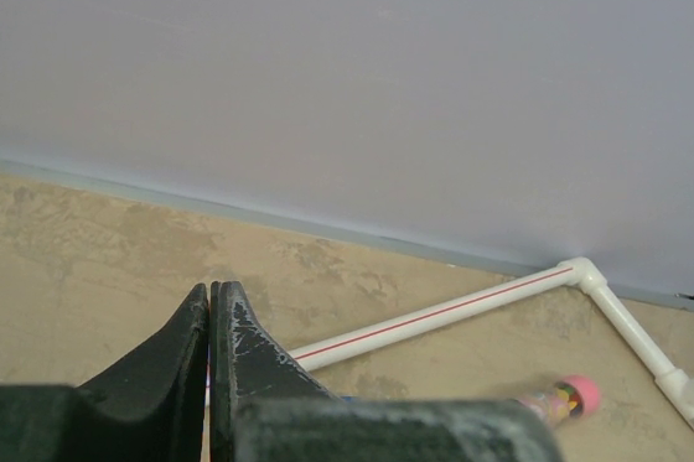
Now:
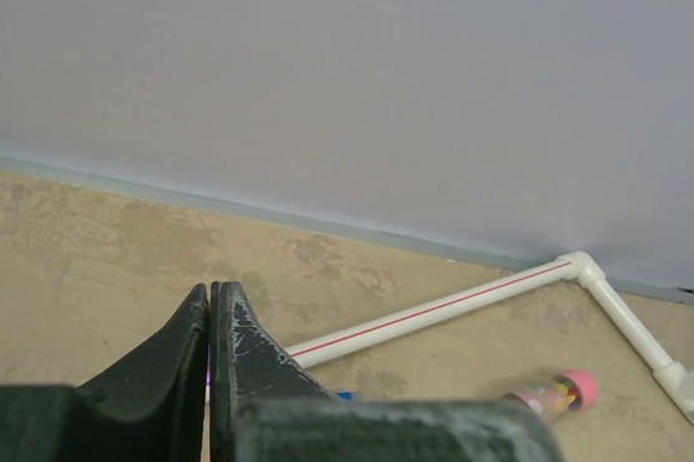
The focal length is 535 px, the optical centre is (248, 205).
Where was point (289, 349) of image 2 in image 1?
[289, 351]
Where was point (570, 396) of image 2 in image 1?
[571, 403]
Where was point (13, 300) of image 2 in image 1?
[14, 302]
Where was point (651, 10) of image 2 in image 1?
[651, 17]
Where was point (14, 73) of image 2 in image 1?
[17, 77]
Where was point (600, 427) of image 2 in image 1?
[601, 434]
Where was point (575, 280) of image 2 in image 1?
[577, 286]
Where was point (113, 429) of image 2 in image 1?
on the gripper
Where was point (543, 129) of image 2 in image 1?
[544, 134]
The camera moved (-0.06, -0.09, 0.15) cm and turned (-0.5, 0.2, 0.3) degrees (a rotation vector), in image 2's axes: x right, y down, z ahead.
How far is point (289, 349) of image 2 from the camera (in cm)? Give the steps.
Match in image 1: (289, 351)
Lens distortion: small
Without the rotation = (289, 351) rotated by (0.5, -0.2, -0.3) degrees = (288, 346)
Parallax in y = 346 - 349 = -3 px, too small to triangulate
Depth ≈ 53.6 cm
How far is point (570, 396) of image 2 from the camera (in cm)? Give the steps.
Match in image 1: (571, 403)
Lens distortion: small
Without the rotation = (571, 403) rotated by (0.5, -0.2, -0.3) degrees = (568, 396)
Parallax in x = 568 - 570 = -2 px, too small to triangulate
Depth ≈ 56.4 cm
